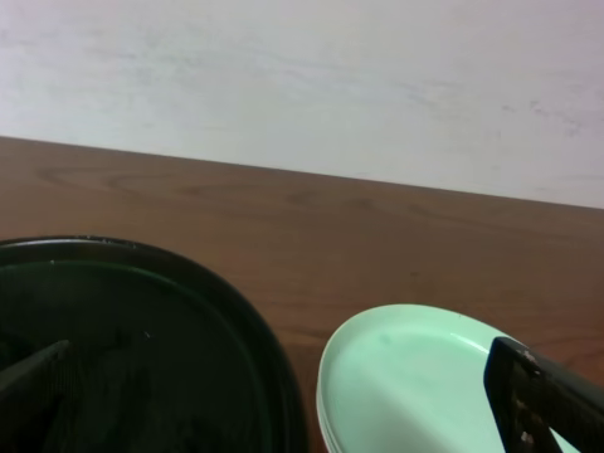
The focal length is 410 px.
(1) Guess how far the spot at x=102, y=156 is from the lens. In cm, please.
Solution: 57.3
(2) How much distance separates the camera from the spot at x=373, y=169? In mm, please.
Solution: 610
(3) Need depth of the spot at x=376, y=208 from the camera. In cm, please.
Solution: 54.7
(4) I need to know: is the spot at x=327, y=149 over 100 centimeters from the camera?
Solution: no
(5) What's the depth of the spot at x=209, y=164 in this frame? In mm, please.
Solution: 599
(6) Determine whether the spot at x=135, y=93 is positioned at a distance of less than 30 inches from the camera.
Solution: yes
